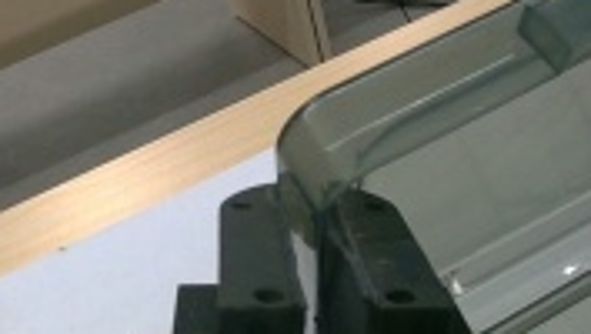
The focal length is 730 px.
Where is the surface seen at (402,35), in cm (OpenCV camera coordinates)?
(7.1, -8.8, 49.8)

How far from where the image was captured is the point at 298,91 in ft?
1.532

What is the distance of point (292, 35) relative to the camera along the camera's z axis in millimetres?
1946

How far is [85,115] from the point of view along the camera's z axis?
204.6cm

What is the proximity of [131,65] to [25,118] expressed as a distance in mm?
368

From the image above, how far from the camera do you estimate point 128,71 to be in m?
2.217

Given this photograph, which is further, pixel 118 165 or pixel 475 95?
pixel 118 165

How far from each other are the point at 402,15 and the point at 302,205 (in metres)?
1.979

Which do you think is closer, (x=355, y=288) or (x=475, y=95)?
(x=355, y=288)

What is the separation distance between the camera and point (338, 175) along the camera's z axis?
10.2cm

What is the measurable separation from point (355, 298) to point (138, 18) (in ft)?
8.552

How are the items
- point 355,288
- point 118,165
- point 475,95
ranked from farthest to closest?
point 118,165 > point 475,95 > point 355,288

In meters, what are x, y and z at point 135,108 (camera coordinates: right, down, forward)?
(-0.450, -0.162, 2.010)

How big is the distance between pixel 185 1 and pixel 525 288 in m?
2.517

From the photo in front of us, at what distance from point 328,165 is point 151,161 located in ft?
1.164

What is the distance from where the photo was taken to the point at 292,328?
80mm

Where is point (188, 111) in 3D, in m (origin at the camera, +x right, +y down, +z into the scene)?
(-0.285, -0.144, 1.907)

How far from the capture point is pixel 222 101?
1.909 metres

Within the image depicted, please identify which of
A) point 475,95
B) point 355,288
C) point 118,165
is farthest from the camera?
point 118,165

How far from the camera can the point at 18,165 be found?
74.67 inches

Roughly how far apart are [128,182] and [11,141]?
1.759 metres

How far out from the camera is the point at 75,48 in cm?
247.7
